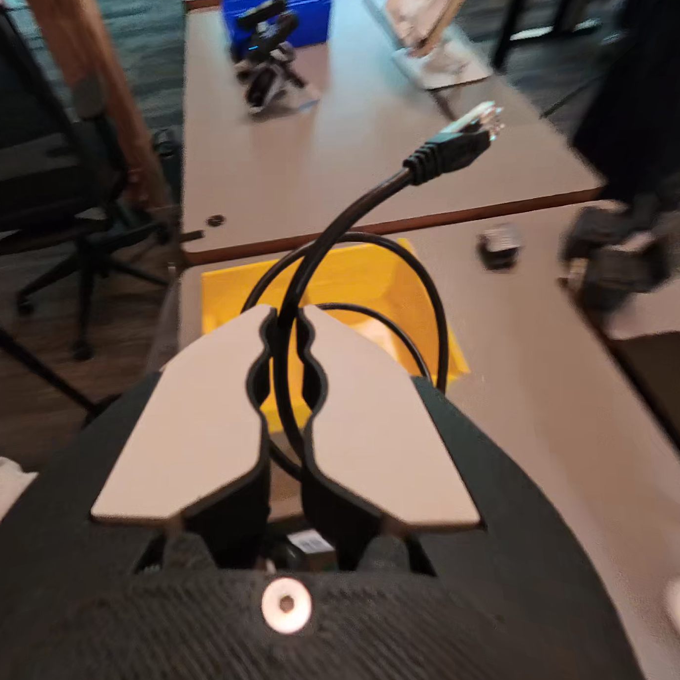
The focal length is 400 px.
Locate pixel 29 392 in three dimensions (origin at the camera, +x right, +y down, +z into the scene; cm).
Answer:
(-110.4, 18.7, 127.1)

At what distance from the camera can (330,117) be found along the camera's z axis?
90.7 cm

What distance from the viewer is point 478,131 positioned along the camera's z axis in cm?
15.8

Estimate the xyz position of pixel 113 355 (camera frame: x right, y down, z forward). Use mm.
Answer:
(-844, 58, 1369)

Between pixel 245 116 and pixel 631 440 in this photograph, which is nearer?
pixel 631 440

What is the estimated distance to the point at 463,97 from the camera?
94.4 cm

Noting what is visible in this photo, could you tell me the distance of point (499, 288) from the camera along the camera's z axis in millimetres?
641

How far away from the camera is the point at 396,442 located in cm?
8.2

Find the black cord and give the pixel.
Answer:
(316, 254)

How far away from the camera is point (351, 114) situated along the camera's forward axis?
0.913m

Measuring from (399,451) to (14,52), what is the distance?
3.683 feet

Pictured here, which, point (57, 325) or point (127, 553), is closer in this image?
point (127, 553)

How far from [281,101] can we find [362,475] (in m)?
1.079

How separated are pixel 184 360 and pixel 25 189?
4.132ft

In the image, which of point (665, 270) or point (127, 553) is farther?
point (665, 270)

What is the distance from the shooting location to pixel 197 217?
0.714 m

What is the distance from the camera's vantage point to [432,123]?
888 mm

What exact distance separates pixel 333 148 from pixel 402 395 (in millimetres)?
858
